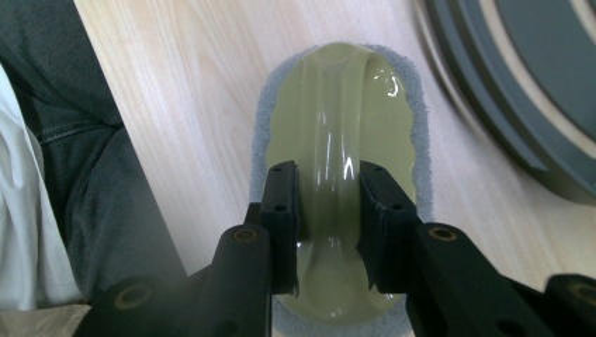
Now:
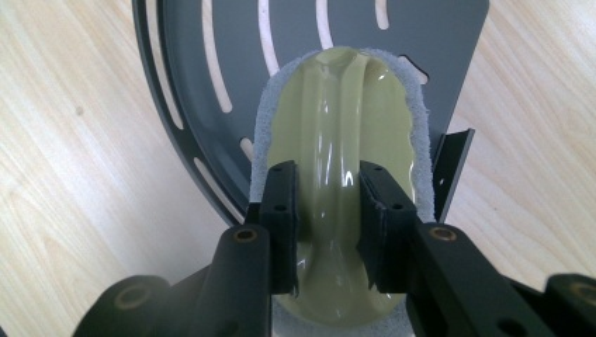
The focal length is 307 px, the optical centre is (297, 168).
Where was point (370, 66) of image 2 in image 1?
moved
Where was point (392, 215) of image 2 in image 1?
on the gripper
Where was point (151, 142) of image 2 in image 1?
out of view
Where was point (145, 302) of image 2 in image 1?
on the gripper
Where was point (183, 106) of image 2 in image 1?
out of view
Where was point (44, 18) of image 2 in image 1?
out of view
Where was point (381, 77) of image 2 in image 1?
moved
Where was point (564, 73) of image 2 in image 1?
out of view
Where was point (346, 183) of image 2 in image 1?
moved
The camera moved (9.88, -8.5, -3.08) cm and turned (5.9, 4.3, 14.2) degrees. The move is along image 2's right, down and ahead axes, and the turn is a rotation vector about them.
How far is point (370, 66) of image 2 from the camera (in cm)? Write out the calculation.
In image 1: it moved, so can't triangulate
Estimated depth ≈ 10.8 cm
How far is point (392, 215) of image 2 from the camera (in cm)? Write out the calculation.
In image 1: it moves with the camera, so can't triangulate
Estimated depth ≈ 7.5 cm
